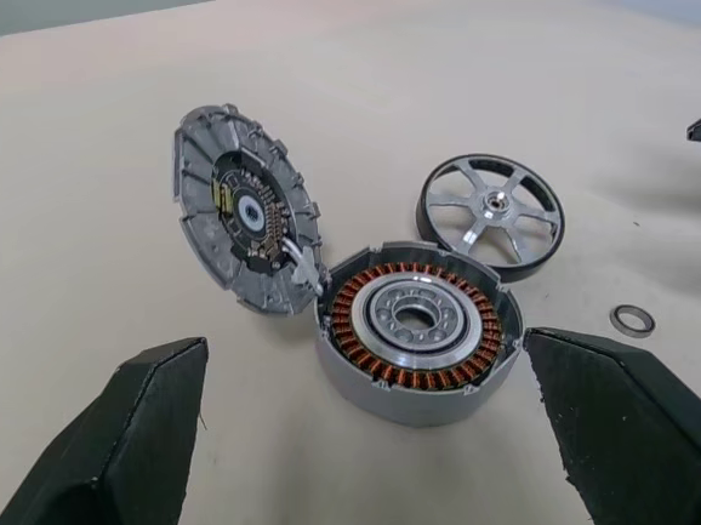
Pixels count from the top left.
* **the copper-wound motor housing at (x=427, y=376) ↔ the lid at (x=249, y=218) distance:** 4 inches
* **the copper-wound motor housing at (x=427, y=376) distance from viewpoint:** 8 inches
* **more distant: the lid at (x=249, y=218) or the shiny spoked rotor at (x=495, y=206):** the shiny spoked rotor
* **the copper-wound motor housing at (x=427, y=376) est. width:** 3 inches
